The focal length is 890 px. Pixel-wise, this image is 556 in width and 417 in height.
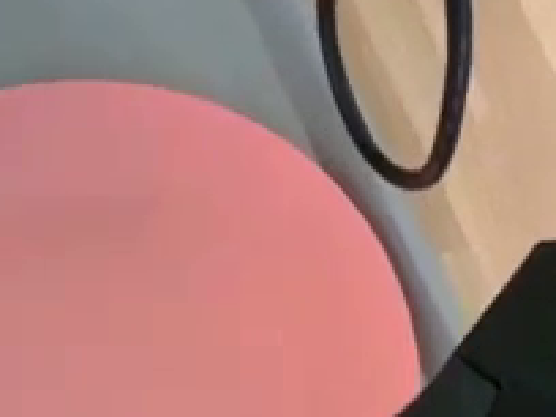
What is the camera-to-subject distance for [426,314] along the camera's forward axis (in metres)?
0.398

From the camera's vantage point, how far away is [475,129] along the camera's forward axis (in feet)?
1.430

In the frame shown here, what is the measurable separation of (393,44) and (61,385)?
0.689 feet

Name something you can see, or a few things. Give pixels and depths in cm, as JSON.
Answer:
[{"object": "plate", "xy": [12, 331], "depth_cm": 35.7}]

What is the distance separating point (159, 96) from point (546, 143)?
0.198m

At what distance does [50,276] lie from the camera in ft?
1.191

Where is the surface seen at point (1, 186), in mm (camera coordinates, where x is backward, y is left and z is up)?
(-363, 98, 9)

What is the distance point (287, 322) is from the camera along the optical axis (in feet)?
1.238

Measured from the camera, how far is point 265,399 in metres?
0.371

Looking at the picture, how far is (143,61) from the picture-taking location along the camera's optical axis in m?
0.396

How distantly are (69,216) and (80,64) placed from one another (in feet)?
0.217

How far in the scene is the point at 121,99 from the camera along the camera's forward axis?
374 mm

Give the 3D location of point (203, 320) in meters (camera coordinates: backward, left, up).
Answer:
(-0.373, 0.027, -0.044)

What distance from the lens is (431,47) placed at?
43.8cm
